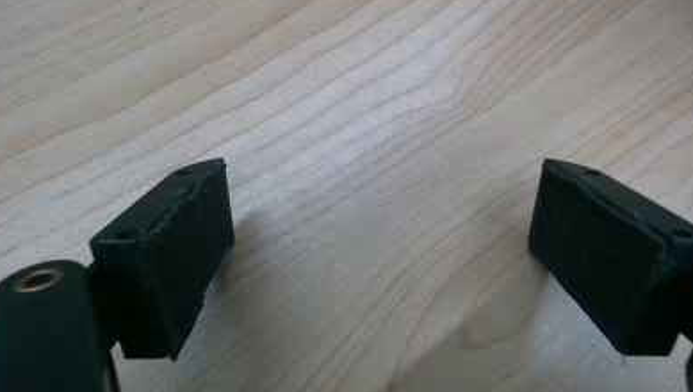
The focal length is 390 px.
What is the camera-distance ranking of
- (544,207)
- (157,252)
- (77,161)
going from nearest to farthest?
(157,252) → (544,207) → (77,161)

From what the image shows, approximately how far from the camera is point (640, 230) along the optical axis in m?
0.062

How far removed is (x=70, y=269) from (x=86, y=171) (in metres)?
0.057

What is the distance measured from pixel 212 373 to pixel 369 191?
5.8 centimetres

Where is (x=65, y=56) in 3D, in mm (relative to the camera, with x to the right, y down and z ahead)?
(-92, -46, 127)

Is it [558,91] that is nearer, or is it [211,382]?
[211,382]

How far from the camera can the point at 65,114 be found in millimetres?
117

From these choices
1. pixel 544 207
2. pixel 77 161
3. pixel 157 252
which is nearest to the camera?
pixel 157 252

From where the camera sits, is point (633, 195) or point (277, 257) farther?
point (277, 257)

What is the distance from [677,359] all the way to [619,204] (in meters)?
0.050

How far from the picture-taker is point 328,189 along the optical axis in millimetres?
107

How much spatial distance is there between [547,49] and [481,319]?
3.68 inches

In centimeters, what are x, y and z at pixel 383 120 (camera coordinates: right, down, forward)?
(1.1, -2.3, 11.6)

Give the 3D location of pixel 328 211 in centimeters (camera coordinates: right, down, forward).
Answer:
(-0.5, 0.4, 10.5)

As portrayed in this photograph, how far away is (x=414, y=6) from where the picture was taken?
136mm

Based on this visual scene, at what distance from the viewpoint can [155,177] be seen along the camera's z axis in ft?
0.357

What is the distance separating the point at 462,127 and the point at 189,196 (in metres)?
0.079

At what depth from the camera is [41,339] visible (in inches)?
2.02

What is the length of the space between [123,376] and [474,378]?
0.261ft

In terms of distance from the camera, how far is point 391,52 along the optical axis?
0.416 ft

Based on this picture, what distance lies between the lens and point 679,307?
0.199 feet

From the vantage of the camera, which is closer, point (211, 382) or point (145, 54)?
point (211, 382)

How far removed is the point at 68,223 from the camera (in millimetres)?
103
